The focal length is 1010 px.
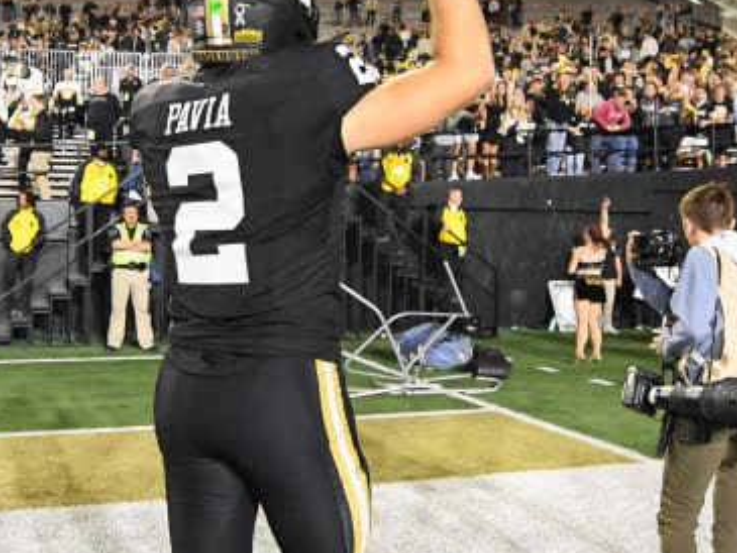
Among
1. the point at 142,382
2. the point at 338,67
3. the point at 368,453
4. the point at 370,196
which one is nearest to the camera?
the point at 338,67

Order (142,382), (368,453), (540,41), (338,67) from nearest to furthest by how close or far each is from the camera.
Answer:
(338,67), (368,453), (142,382), (540,41)

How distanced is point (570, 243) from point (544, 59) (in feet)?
36.8

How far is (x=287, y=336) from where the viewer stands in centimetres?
214

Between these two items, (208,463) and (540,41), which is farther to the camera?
(540,41)

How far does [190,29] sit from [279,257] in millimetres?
581

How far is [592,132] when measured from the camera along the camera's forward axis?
1839cm

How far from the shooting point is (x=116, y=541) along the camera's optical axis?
5.38 meters

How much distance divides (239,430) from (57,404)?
328 inches

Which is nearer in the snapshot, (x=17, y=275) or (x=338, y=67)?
(x=338, y=67)

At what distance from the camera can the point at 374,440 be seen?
8.09m

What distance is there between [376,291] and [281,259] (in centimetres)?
1341

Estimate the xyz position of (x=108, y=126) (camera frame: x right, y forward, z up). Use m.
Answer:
(-4.30, 17.15, 2.50)

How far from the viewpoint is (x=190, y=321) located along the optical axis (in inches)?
89.3

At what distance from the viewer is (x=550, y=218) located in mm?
17774

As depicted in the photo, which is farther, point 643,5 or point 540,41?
point 643,5

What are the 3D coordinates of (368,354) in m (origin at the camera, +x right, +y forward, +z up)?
(0.01, 13.68, -1.04)

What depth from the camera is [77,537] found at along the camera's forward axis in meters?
5.47

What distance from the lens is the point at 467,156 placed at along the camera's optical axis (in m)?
17.6

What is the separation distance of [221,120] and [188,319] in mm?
450

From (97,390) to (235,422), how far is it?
912cm

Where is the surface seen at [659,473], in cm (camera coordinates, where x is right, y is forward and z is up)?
(197, 679, -134)

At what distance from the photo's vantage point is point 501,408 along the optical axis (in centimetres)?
966
